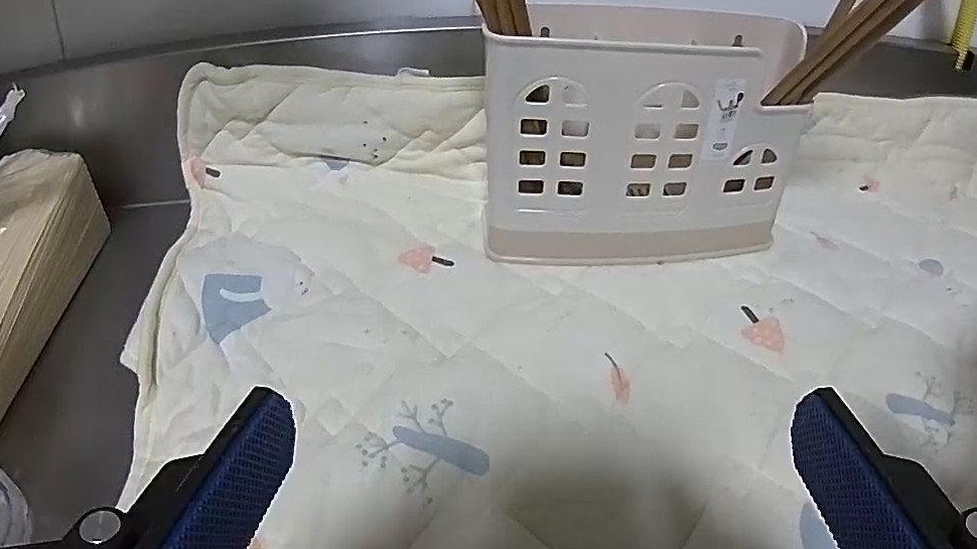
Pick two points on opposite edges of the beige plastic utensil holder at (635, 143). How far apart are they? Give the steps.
Real size ≈ 15.5 cm
Opposite edges: (649, 261), (650, 7)
Apparent size = √((650 − 649)² + (261 − 7)²) = 254 px
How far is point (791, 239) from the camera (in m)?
0.408
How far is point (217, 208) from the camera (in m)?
0.378
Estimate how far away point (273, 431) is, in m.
0.099
